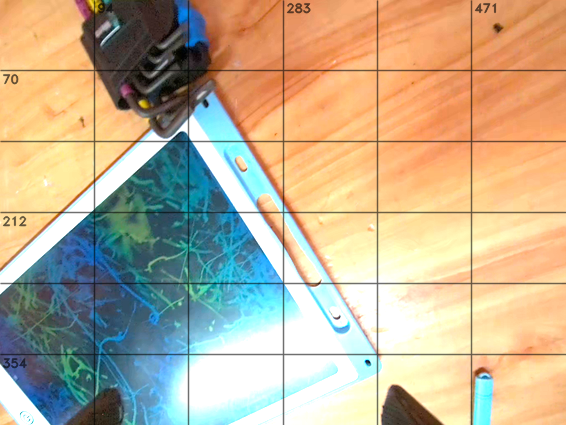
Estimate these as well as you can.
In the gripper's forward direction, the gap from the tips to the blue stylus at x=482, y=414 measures 47 millimetres.
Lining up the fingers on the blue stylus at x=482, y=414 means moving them 137 millimetres right and 73 millimetres down.
